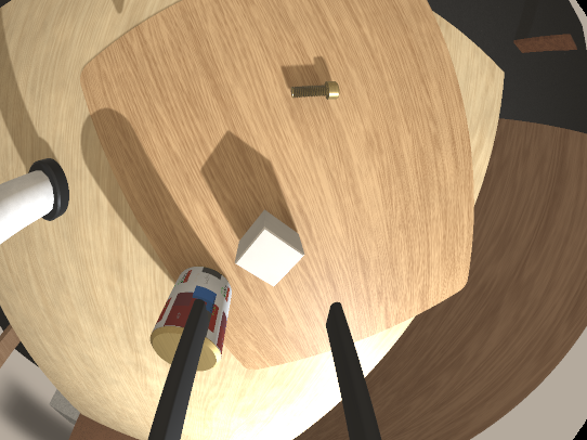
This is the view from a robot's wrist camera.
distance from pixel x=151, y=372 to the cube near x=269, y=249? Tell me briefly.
Close to 44.3 cm.
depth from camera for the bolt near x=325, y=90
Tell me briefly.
Approximately 19.8 cm.
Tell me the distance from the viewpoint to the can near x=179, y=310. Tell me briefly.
Around 19.1 cm.
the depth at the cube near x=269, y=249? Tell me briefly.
Around 21.5 cm.
